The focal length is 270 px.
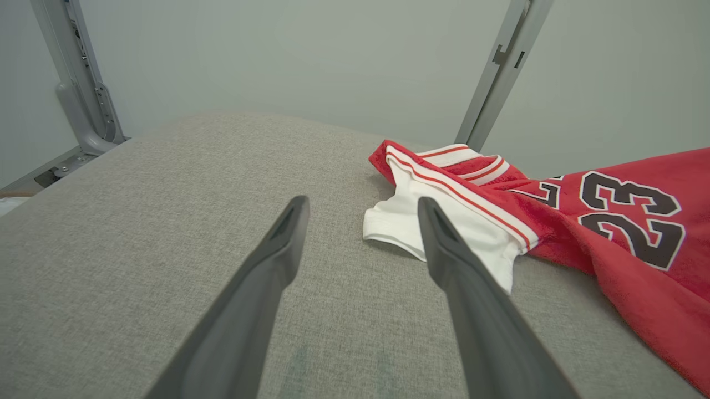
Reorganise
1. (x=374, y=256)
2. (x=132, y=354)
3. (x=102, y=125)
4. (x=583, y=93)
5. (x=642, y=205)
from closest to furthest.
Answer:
(x=132, y=354) → (x=374, y=256) → (x=642, y=205) → (x=583, y=93) → (x=102, y=125)

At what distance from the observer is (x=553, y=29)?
540mm

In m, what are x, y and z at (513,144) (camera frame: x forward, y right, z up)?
(0.693, 0.413, 0.123)

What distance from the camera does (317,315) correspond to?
17.5 cm

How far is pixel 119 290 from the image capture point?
16.8 cm

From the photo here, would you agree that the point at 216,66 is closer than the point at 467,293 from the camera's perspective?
No

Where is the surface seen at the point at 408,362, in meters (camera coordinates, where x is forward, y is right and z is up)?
(0.162, 0.033, -0.104)

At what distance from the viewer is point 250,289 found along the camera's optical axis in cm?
6.8

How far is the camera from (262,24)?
1.982 feet

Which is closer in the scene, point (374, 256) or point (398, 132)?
point (374, 256)

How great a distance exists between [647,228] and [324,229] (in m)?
0.28

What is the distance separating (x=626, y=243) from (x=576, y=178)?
0.243ft

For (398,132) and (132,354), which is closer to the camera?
(132,354)

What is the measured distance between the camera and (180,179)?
0.26 meters

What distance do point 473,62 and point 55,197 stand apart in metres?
0.71

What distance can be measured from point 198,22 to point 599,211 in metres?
0.82

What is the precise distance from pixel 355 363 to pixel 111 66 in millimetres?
969

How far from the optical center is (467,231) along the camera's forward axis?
0.758 ft

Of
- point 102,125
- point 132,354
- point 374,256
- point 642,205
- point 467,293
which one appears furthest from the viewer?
point 102,125

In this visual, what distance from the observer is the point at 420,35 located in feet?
1.90

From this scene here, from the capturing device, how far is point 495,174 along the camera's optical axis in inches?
11.01

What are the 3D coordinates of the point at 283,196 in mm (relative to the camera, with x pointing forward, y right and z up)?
(258, -68, -5)

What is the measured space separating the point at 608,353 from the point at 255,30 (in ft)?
2.53
